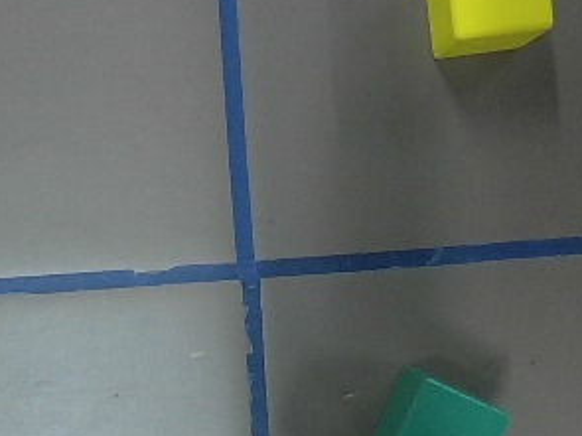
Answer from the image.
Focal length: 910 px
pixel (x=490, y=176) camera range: 51 centimeters
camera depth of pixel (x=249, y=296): 50 centimeters
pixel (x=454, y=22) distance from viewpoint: 47 centimeters
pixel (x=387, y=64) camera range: 51 centimeters
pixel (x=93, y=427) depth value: 49 centimeters
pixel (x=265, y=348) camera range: 50 centimeters
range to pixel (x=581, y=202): 52 centimeters
